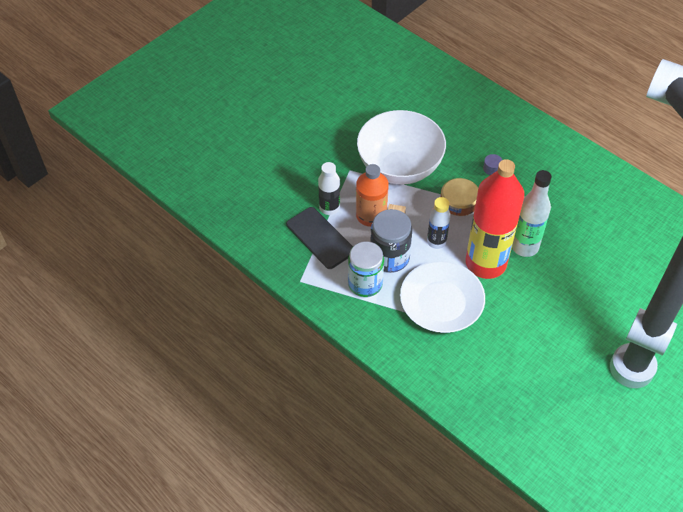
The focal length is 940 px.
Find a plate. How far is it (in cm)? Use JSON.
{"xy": [442, 296], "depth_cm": 193.9}
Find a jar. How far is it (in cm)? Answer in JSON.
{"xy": [366, 269], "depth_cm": 185.8}
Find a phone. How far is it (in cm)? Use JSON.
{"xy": [320, 237], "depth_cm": 202.1}
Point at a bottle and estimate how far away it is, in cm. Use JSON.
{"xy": [439, 223], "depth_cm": 194.0}
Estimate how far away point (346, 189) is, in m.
2.107
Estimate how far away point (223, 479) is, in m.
2.415
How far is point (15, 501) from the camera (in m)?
2.384
